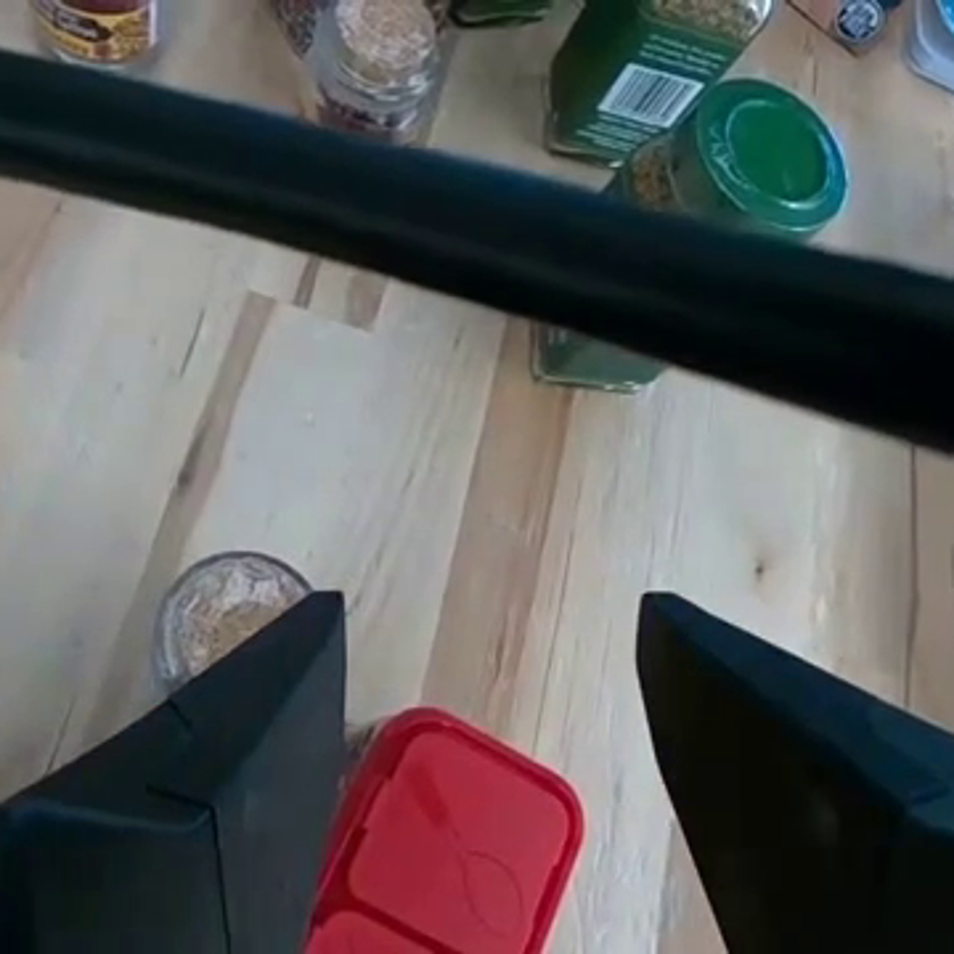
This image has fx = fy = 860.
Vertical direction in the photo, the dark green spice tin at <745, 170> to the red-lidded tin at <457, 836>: down.
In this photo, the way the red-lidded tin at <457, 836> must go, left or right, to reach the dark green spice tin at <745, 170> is right.
